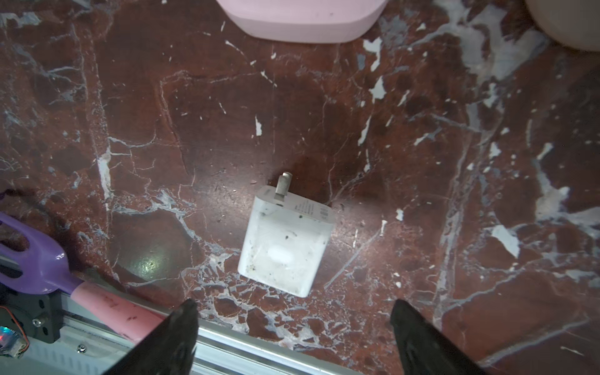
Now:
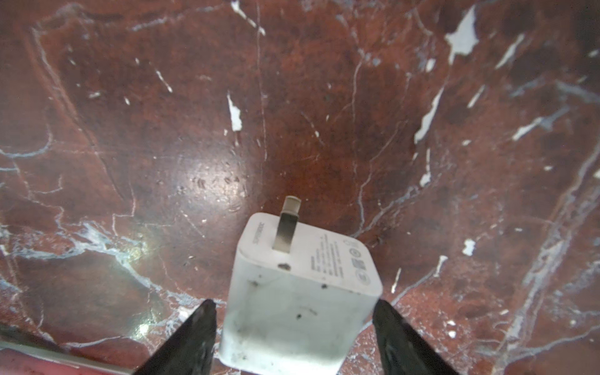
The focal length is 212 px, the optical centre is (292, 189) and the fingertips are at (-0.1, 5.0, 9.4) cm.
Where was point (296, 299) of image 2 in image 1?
[285, 224]
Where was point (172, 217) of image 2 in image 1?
[215, 187]
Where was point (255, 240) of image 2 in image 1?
[265, 194]
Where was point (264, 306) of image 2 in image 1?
[267, 229]
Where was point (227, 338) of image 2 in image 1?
[244, 253]
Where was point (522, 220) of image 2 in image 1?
[430, 196]
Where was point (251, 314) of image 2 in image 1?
[259, 235]
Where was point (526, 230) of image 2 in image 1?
[433, 203]
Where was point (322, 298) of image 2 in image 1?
[299, 224]
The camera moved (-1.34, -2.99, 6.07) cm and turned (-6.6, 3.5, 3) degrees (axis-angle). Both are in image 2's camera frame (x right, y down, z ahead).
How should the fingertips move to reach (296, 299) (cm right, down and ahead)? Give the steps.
Match in image 1: (285, 224)
Lens distortion: small
With the camera's turn undone = (285, 224) rotated by (6.6, -3.5, -3) degrees = (273, 200)
Parallax in y = 200 − 299 = -99 px
Pixels from centre = 200 − 189 = 11 px
Depth = (focal length × move down − pixels from centre × move ahead) / parallax = (212 × (-2.99) − 11 × 6.07) / (-99) = (-633.88 − 66.77) / (-99) = -700.65 / (-99) = 7.1 cm
Right of the camera ≈ 0.1 cm
Down from the camera ≈ 3.4 cm
Offset = (right, down, depth) − fingertips = (0.1, 3.4, 7.1) − (-0.1, 5.0, 9.4) = (0.2, -1.6, -2.3) cm
Between the fingers? no
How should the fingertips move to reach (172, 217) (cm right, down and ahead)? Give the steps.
Match in image 1: (215, 187)
Lens distortion: small
With the camera's turn undone = (215, 187) rotated by (6.6, -3.5, -3) degrees = (199, 167)
Parallax in y = 167 − 217 = -50 px
Pixels from centre = 167 − 189 = -22 px
Depth = (focal length × move down − pixels from centre × move ahead) / parallax = (212 × (-2.99) − (-22) × 6.07) / (-50) = (-633.88 − (-133.54)) / (-50) = -500.34 / (-50) = 10.0 cm
Right of the camera = (x − centre x) × depth / focal length = (172 − 292) × 10.0 / 212 = -5.7 cm
Down from the camera = (y − centre y) × depth / focal length = (217 − 189) × 10.0 / 212 = 1.3 cm
Offset = (right, down, depth) − fingertips = (-5.7, 1.3, 10.0) − (-0.1, 5.0, 9.4) = (-5.6, -3.7, 0.6) cm
Between the fingers? no
